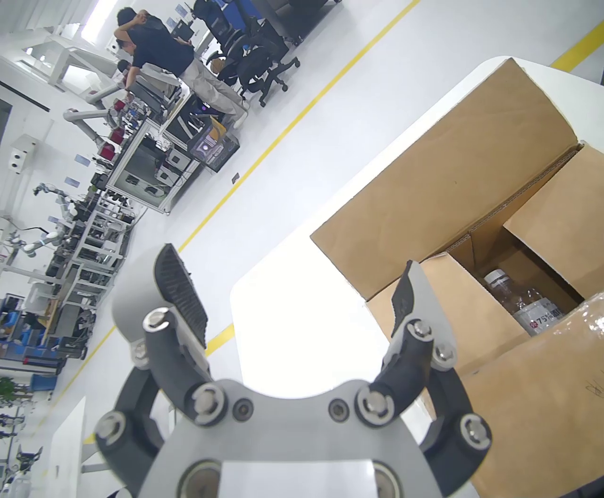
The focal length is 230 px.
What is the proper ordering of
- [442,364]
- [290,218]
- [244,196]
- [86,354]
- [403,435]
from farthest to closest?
[86,354] > [244,196] > [290,218] > [442,364] > [403,435]

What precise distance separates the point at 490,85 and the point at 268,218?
64.57 inches

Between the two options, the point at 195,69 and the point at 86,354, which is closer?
the point at 195,69

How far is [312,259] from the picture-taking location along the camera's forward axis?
60.0cm

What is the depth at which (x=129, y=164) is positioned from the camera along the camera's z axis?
2963mm

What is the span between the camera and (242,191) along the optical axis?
2.222m

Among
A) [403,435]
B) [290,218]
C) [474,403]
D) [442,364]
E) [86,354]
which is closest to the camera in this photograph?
[403,435]

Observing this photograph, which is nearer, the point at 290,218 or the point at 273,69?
the point at 290,218

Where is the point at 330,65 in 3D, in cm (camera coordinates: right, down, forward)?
(33.9, -172.5, 202.9)

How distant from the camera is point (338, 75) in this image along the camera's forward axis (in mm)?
1902

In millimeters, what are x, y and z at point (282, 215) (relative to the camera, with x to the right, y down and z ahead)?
(-84, -266, 1717)

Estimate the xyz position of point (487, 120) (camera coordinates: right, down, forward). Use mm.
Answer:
(217, -146, 236)

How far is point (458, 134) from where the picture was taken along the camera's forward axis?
24.7 centimetres

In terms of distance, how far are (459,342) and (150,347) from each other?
0.279 meters

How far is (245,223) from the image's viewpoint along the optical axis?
1998 millimetres

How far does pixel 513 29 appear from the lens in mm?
1049

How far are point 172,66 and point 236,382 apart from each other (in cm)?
327.1

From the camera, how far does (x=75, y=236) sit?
150.30 inches

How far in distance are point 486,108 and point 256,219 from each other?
175.5cm

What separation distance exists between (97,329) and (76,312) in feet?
2.234

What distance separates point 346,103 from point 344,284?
1730mm

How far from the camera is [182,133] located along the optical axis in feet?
8.854

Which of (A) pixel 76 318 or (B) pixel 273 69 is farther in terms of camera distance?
(A) pixel 76 318
